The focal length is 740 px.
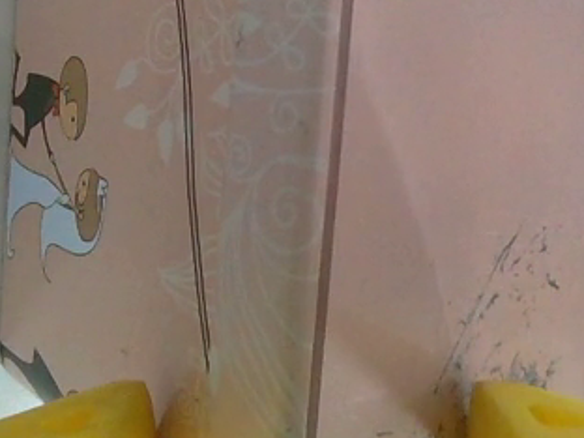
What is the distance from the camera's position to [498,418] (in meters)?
0.083

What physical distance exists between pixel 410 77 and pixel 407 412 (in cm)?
4.0

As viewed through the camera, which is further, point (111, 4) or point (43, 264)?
point (43, 264)

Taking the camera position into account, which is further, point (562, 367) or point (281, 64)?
point (562, 367)

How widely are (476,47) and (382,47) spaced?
0.016 meters

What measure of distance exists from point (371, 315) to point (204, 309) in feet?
0.065

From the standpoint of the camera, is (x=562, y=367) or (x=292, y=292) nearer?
(x=292, y=292)

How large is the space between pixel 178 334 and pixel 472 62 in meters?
0.049

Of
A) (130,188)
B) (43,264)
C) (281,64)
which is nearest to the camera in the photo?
(281,64)

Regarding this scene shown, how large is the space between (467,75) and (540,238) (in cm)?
2.9

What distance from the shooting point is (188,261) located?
0.299 feet

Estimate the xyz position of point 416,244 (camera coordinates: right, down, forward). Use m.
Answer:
(0.014, 0.003, 0.086)

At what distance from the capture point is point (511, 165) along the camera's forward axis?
95 millimetres

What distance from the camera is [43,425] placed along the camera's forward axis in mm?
81

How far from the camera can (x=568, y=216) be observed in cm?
10.6

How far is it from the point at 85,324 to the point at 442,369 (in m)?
0.054

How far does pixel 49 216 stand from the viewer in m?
0.122

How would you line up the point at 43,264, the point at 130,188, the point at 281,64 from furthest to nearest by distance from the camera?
the point at 43,264 → the point at 130,188 → the point at 281,64

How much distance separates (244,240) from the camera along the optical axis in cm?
8.1

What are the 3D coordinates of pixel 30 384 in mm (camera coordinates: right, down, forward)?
(-45, 28, 131)

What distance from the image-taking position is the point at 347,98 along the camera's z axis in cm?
7.5

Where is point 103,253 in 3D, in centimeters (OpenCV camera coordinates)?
(-2.7, 0.5, 10.8)

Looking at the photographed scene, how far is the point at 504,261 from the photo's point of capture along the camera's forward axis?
9.8 centimetres
